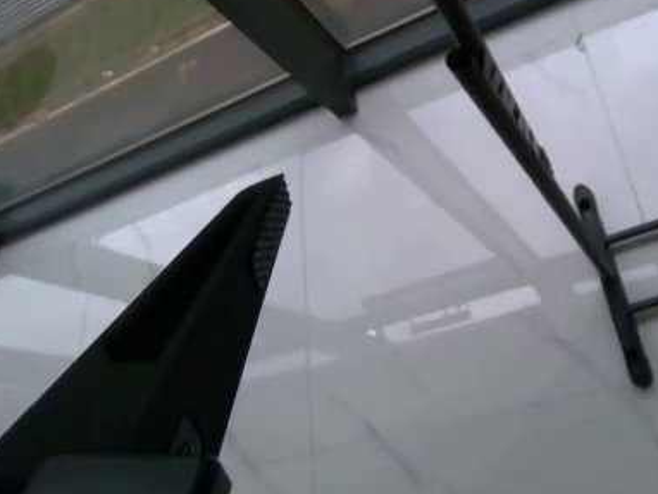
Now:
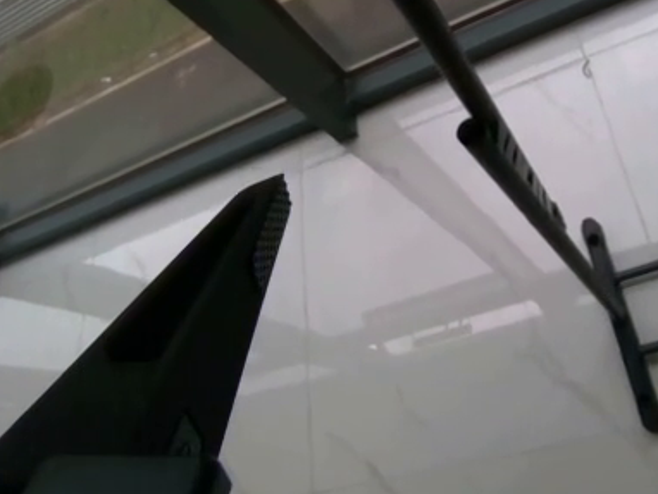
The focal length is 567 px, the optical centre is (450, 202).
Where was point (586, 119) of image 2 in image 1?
[580, 92]
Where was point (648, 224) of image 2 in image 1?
[638, 190]
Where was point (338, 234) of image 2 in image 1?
[338, 207]
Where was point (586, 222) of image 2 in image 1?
[578, 189]
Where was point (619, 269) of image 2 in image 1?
[609, 232]
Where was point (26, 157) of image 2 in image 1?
[34, 133]
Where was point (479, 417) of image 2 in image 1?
[476, 379]
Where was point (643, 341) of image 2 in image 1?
[631, 300]
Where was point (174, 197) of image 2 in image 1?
[178, 173]
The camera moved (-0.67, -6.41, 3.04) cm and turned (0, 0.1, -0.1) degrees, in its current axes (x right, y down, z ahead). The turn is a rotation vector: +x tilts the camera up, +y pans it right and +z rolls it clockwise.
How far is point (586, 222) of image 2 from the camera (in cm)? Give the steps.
Same point in image 1: (578, 189)
Lens distortion: small
With the camera's turn undone = (578, 189) rotated by (0, -0.1, 0.1) degrees = (577, 189)
Shift in y = 189 − 222 = -33 px
Pixels from centre = 189 − 202 = -13 px
Depth = (focal length × move down − pixels from centre × move ahead) / shift = (567 × (-6.41) − (-13) × 3.04) / (-33) = (-3634.47 − (-39.52)) / (-33) = -3594.95 / (-33) = 108.9 cm
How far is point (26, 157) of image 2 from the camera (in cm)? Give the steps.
Same point in image 1: (34, 133)
Lens distortion: small
With the camera's turn undone = (34, 133) rotated by (0, -0.1, 0.1) degrees = (33, 132)
Shift in y = 132 − 157 = -25 px
Pixels from centre = 132 − 202 = -70 px
Depth = (focal length × move down − pixels from centre × move ahead) / shift = (567 × (-6.41) − (-70) × 3.04) / (-25) = (-3634.47 − (-212.8)) / (-25) = -3421.67 / (-25) = 136.9 cm
